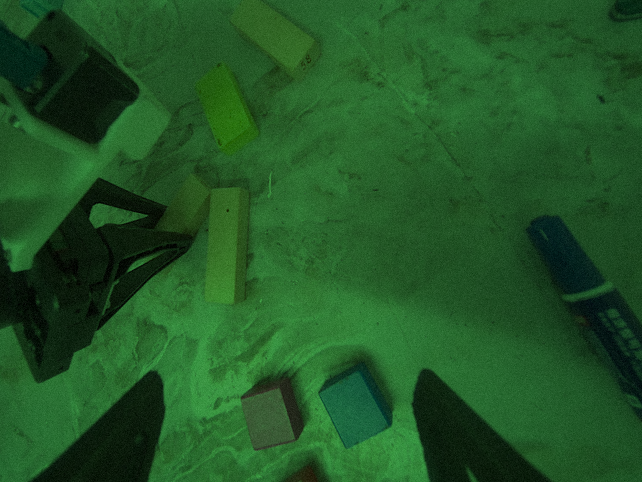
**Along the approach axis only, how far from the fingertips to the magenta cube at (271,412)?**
0.047 m

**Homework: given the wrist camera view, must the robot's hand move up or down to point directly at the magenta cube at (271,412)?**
Down

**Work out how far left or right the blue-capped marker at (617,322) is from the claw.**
Right by 0.140 m

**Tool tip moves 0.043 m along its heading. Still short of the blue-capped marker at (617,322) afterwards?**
No

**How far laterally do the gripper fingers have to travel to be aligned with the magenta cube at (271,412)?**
Left by 0.009 m

